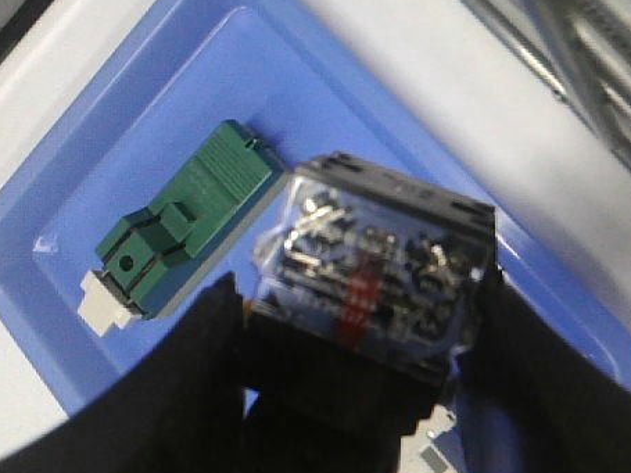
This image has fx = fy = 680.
Report the depth value at pixel <56, 58>. (Unit: cm) Answer: Relative to the camera, pixel <56, 58> sits at a depth of 44.9 cm.
What depth does the camera see pixel <52, 68> at (cm)? Answer: In this image, the depth of pixel <52, 68> is roughly 45.0 cm.
Find the depth of pixel <465, 402>. (Unit: cm) Answer: The range from the camera to pixel <465, 402> is 11.6 cm.
How much extra depth does pixel <409, 133> have over pixel <199, 301> (cm)? Answer: The distance from the camera to pixel <409, 133> exceeds that to pixel <199, 301> by 22.0 cm.
I want the one farther from the camera, pixel <117, 258> or pixel <569, 371>. Answer: Checking pixel <117, 258> against pixel <569, 371>, the farther from the camera turns out to be pixel <117, 258>.
What's the distance between pixel <52, 68> and pixel <56, 58> (cm)? Answer: The distance separating pixel <52, 68> and pixel <56, 58> is roughly 0.7 cm.
